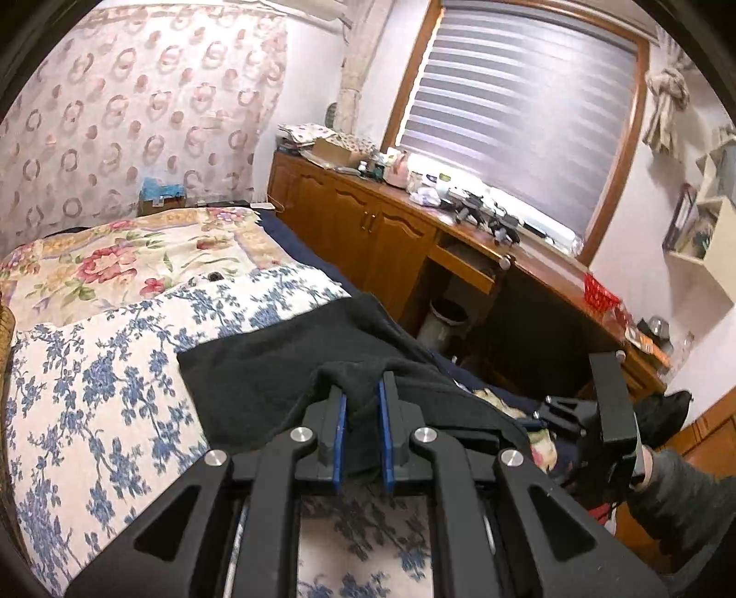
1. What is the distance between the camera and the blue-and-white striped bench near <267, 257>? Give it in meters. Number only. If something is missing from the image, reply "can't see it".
can't see it
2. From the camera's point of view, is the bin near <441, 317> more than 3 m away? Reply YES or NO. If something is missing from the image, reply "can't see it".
NO
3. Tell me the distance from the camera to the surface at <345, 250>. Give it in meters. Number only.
1.66
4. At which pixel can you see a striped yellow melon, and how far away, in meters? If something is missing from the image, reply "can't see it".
can't see it
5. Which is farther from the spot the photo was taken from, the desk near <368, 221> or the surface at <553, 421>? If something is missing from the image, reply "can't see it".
desk near <368, 221>
